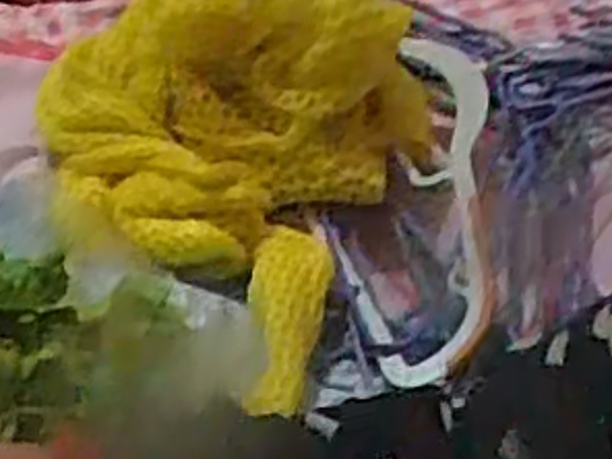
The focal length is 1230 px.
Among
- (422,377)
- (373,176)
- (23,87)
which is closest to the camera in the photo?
(422,377)

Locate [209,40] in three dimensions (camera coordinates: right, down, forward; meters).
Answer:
(-0.055, -0.107, 0.705)

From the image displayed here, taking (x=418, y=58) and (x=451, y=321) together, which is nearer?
(x=451, y=321)

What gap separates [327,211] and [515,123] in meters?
0.146

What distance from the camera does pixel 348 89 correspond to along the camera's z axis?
28.28 inches

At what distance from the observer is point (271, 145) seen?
715 mm

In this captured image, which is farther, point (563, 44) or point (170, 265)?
point (563, 44)

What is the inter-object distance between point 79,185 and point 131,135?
0.150 feet

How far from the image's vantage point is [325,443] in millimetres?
353

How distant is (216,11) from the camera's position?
0.697 meters

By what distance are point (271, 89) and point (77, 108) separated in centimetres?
12.2

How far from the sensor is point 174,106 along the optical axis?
0.722 m

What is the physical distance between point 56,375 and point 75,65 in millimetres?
275

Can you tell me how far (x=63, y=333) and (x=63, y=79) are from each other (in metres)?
0.251

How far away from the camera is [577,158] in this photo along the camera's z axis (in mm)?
786

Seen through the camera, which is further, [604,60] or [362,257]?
[604,60]

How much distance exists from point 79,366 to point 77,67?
26.9cm

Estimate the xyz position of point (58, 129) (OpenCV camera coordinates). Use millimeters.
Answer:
(-151, -62, 749)

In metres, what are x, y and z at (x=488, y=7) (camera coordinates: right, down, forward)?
(0.135, -0.166, 0.952)

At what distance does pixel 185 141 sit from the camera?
0.725 metres

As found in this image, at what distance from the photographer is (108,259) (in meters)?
0.673

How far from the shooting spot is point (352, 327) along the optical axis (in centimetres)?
67.6

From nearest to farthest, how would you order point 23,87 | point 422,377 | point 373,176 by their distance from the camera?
point 422,377 < point 373,176 < point 23,87
